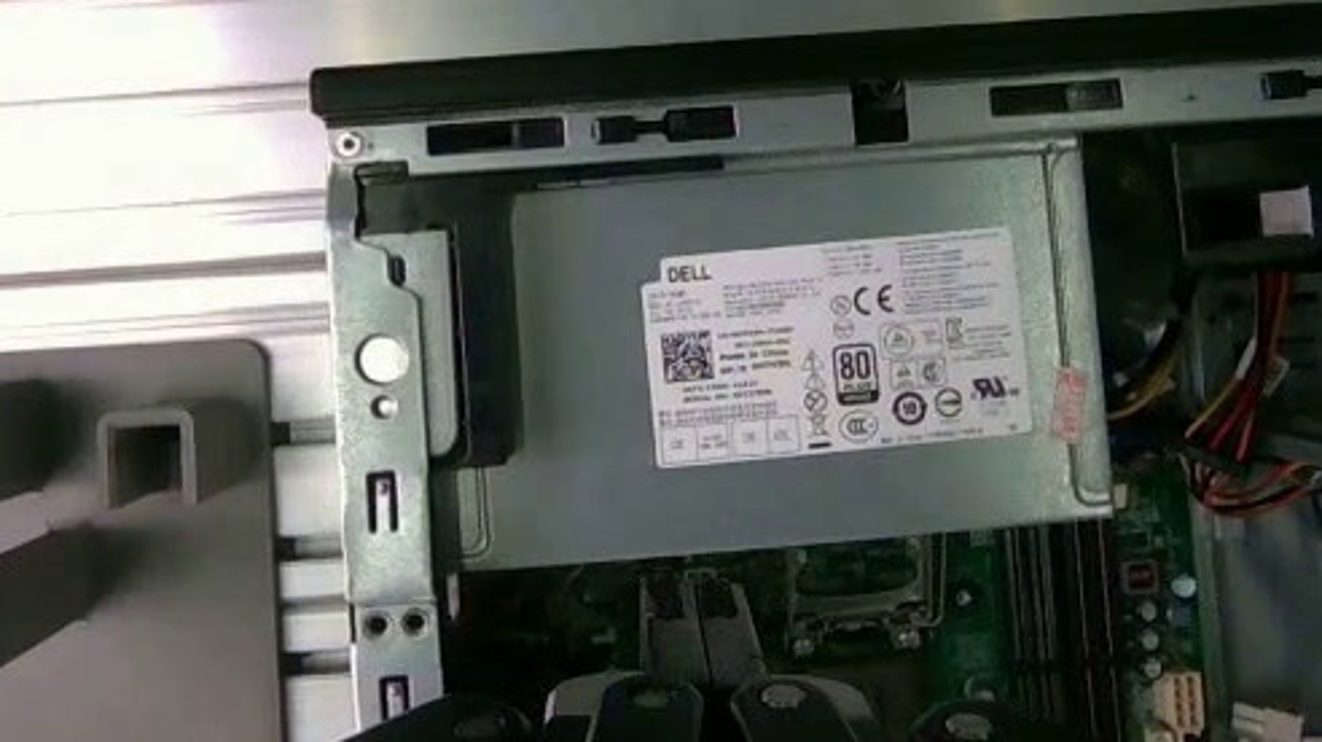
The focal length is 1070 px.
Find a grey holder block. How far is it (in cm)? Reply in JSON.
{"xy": [189, 450], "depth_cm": 32.5}
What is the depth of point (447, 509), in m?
0.211
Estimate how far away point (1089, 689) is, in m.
0.347
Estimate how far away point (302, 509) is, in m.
0.368
